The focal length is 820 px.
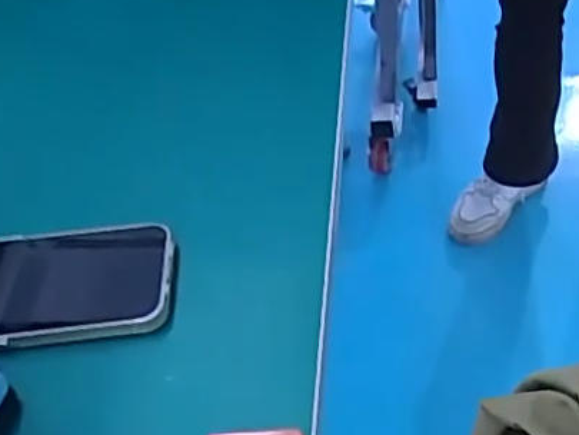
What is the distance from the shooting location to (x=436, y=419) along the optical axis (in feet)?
4.11

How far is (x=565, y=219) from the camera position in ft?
4.67

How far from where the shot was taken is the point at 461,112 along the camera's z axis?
1488 mm

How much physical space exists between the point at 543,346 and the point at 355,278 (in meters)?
0.34

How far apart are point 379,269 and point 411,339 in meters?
0.13

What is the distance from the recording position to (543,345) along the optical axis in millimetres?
1337

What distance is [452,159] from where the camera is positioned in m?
1.47

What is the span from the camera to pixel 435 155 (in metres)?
1.51

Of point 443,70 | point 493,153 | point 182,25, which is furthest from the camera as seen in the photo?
point 443,70

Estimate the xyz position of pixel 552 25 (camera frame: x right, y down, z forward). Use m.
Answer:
(0.431, -0.318, 1.300)

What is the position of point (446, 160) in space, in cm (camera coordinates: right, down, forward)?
(29.0, -10.4, 148.4)

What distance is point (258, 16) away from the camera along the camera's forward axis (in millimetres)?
947

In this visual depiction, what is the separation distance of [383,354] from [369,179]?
0.35 m

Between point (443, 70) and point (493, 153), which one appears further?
point (443, 70)

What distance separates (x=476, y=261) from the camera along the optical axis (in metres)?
1.38

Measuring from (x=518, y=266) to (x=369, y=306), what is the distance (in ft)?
0.90

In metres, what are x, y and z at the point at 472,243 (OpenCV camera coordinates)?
(0.320, 0.046, 1.397)

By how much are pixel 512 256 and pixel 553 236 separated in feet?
0.31

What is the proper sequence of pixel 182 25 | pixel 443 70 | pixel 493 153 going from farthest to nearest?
pixel 443 70 → pixel 493 153 → pixel 182 25

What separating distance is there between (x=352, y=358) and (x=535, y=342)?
321mm

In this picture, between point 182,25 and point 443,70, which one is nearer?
point 182,25

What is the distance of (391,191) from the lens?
4.844 feet
